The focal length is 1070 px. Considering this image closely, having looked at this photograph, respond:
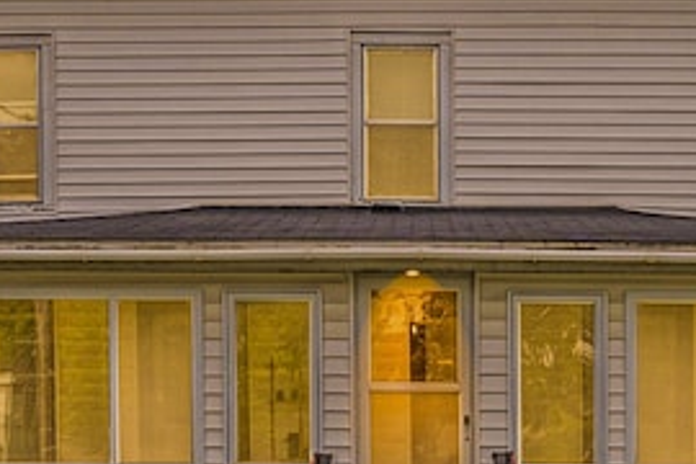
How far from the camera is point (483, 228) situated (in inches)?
333

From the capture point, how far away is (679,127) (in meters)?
9.51

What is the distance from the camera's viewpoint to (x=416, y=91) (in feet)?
32.0

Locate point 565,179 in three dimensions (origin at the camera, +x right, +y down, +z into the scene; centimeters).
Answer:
(197, -48, 955)

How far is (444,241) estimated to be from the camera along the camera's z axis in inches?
306

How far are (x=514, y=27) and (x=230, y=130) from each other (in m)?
2.73

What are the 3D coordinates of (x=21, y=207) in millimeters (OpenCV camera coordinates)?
(-2925, -225, 9900)

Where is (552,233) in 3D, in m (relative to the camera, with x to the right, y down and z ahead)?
(1.59, 0.01, 8.22)

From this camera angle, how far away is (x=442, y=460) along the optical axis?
28.3ft

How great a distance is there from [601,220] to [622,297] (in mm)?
816

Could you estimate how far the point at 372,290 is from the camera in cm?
870

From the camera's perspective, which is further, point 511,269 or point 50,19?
point 50,19

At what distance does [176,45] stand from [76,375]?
122 inches

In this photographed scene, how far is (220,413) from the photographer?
8600 millimetres

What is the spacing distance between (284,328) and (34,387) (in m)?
2.04

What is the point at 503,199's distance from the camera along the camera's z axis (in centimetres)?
958

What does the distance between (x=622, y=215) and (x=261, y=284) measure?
10.5 feet

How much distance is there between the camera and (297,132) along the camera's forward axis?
975 cm

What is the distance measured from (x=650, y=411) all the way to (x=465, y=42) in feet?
11.9

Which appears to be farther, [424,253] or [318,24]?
[318,24]
